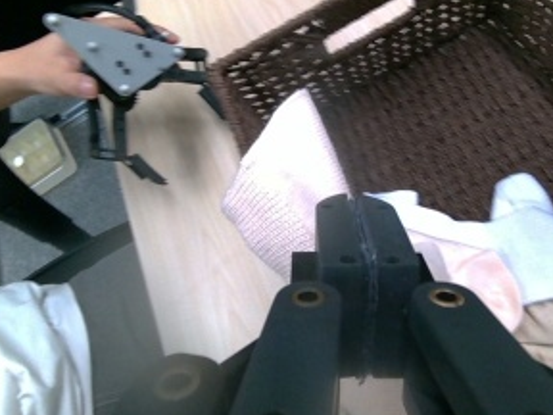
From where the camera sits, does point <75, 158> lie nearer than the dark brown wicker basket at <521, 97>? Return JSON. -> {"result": false}
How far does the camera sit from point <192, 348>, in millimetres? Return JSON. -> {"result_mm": 375}
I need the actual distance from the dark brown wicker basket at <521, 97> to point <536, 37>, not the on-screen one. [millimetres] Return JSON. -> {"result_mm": 50}
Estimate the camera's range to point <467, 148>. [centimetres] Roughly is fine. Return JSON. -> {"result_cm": 35}
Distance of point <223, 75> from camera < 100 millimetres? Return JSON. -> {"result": false}
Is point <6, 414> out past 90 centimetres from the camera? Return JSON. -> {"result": false}
